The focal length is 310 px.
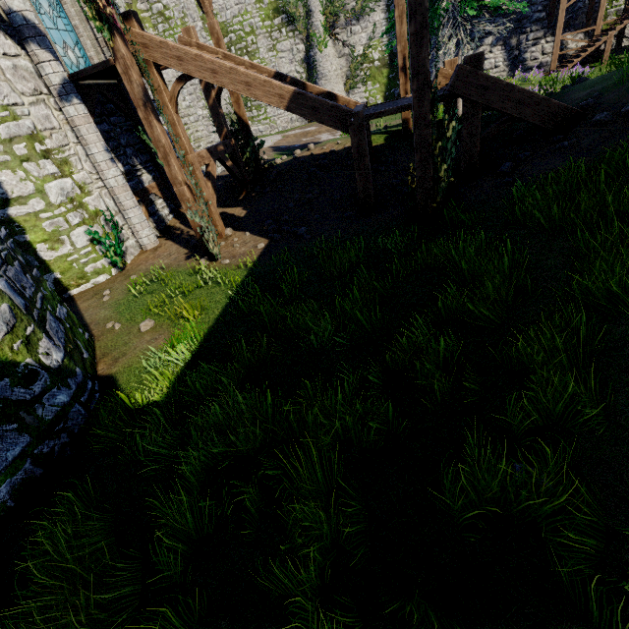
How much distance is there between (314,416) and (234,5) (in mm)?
36963

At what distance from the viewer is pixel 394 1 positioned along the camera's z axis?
964 centimetres

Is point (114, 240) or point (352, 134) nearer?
point (352, 134)

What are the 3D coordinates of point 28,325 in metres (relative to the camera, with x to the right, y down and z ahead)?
(-3.95, 0.16, 4.34)

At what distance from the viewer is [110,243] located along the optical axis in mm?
9734

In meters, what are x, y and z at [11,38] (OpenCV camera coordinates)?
(-7.64, -6.95, 7.93)

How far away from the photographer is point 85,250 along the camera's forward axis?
9.48 m

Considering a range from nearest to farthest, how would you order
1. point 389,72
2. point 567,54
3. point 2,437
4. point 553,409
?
point 553,409
point 2,437
point 567,54
point 389,72

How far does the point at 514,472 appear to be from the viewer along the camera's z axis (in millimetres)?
2705

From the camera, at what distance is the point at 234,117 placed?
3209 cm

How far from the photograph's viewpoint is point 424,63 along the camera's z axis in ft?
19.7

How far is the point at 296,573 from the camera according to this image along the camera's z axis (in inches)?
98.6

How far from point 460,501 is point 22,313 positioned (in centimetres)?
569

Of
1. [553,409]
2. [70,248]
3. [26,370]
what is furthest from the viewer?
[70,248]

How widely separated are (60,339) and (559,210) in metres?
8.38

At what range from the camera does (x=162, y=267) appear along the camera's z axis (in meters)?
9.72

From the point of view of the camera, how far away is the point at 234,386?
4289 millimetres

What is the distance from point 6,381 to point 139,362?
1.98 metres

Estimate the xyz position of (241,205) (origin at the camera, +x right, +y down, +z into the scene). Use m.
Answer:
(-2.84, -4.21, 12.19)

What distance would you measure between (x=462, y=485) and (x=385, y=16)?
35225mm

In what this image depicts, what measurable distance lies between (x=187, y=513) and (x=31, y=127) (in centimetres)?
1054

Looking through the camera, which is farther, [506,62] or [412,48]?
[506,62]

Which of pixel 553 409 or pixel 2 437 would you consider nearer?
pixel 553 409
